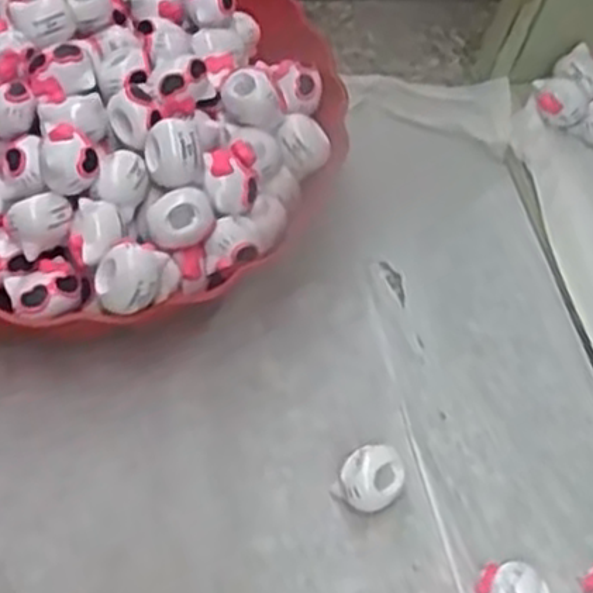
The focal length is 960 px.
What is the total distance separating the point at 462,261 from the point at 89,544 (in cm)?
20.7

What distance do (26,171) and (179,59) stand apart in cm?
7.8

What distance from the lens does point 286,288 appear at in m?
0.41

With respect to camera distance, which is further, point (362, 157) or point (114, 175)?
point (362, 157)

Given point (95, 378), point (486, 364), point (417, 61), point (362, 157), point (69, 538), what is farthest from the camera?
point (417, 61)

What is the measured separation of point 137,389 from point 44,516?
0.191ft

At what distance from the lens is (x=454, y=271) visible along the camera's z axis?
1.432 feet

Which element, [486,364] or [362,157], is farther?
[362,157]

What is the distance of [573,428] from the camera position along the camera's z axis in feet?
1.32

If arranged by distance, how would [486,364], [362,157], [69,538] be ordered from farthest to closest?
[362,157] → [486,364] → [69,538]

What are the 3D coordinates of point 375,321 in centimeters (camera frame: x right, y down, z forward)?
(3.3, 1.0, 41.1)

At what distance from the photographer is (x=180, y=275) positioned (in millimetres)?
362

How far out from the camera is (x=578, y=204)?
1.485ft

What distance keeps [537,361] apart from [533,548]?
8.1cm

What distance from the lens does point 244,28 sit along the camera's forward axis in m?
0.46

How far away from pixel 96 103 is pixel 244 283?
3.86 inches

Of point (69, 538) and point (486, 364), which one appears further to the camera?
point (486, 364)

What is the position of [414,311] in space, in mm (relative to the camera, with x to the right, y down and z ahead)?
(50, 6, 419)

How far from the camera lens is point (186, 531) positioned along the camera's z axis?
339 mm

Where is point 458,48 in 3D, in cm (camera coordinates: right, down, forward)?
(9.0, -13.8, 53.7)

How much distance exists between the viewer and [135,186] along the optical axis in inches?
14.22

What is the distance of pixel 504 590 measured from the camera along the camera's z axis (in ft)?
1.12

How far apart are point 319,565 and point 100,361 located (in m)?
0.11
